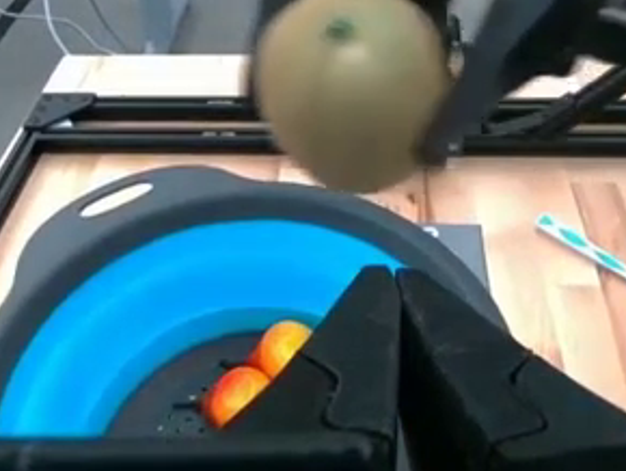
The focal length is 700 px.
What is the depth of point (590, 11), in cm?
22.0
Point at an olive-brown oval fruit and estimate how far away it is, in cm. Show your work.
Position in the image: (352, 76)
Opposite edges: (258, 49), (432, 115)
Apparent span = sqrt((432 - 258)**2 + (115 - 49)**2) = 186 px
True span ~ 4.8 cm
Depth = focal length * true span / apparent span = 700 * 4.8 / 186 = 18.1 cm
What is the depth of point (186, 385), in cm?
32.6
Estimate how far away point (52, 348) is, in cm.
28.0
